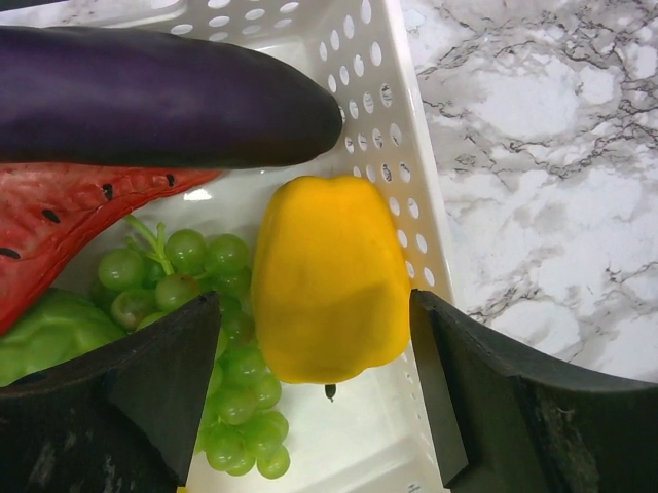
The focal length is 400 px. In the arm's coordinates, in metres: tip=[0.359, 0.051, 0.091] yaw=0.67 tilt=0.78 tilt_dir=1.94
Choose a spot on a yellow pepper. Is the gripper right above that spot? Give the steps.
Yellow pepper: pixel (332, 288)
Where the gripper would land: (311, 296)
Gap right in the image ≈ 0.007 m
Gap up in the image ≈ 0.003 m
Image right, in the arm's axes = (cos(yaw), sin(yaw)) = (cos(0.67), sin(0.67)) = (0.784, 0.621)
Image up, in the arm's axes = (-sin(yaw), cos(yaw)) = (-0.621, 0.784)
Move = gap right × image right + gap up × image up = 0.007 × (0.784, 0.621) + 0.003 × (-0.621, 0.784) = (0.004, 0.007) m
Goal = tip + move = (0.359, 0.051) + (0.004, 0.007) = (0.363, 0.058) m
Length of the move = √(0.004² + 0.007²) = 0.008 m
Lined up (within 0.02 m)? 0.008 < 0.02, so yes
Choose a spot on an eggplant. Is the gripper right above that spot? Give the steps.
Eggplant: pixel (101, 97)
Where the gripper would land: (311, 296)
Gap right in the image ≈ -0.066 m
Gap up in the image ≈ 0.070 m
Image right, in the arm's axes = (cos(yaw), sin(yaw)) = (cos(0.67), sin(0.67)) = (0.784, 0.621)
Image up, in the arm's axes = (-sin(yaw), cos(yaw)) = (-0.621, 0.784)
Move = gap right × image right + gap up × image up = -0.066 × (0.784, 0.621) + 0.070 × (-0.621, 0.784) = (-0.095, 0.014) m
Goal = tip + move = (0.359, 0.051) + (-0.095, 0.014) = (0.264, 0.065) m
Length of the move = √((-0.095)² + 0.014²) = 0.096 m
Lined up (within 0.02 m)? 0.096 ≥ 0.02, so no
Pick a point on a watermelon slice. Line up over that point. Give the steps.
Watermelon slice: pixel (56, 205)
Where the gripper would land: (311, 296)
Gap right in the image ≈ -0.092 m
Gap up in the image ≈ 0.037 m
Image right, in the arm's axes = (cos(yaw), sin(yaw)) = (cos(0.67), sin(0.67)) = (0.784, 0.621)
Image up, in the arm's axes = (-sin(yaw), cos(yaw)) = (-0.621, 0.784)
Move = gap right × image right + gap up × image up = -0.092 × (0.784, 0.621) + 0.037 × (-0.621, 0.784) = (-0.095, -0.028) m
Goal = tip + move = (0.359, 0.051) + (-0.095, -0.028) = (0.264, 0.023) m
Length of the move = √((-0.095)² + (-0.028)²) = 0.099 m
Lined up to begin with (within 0.02 m)? 0.099 ≥ 0.02, so no
